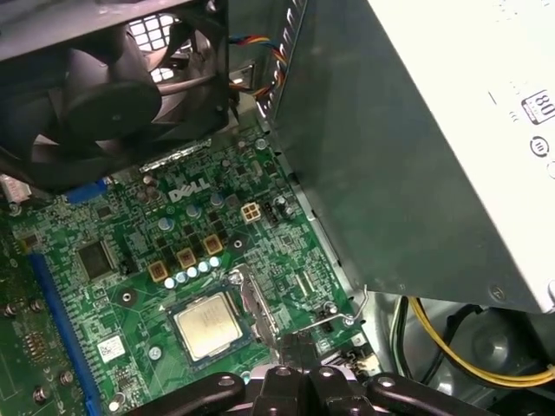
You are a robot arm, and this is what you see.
I'm checking: the spot at pixel (343, 140) further than 83 millimeters from the camera?
(A) Yes
(B) No
Answer: A
Roughly how far is the spot at pixel (490, 99) from the spot at pixel (343, 140) in the actual scene?
(A) 90 millimeters
(B) 46 millimeters
(C) 33 millimeters
(D) 64 millimeters
Answer: D
What depth does the camera see the spot at pixel (490, 99) at?
(A) 66 millimeters
(B) 101 millimeters
Answer: B
Roughly how much farther back than the spot at pixel (56, 117) is the spot at pixel (1, 217)?
(A) 130 millimeters
(B) 31 millimeters
(C) 15 millimeters
(D) 63 millimeters
Answer: D
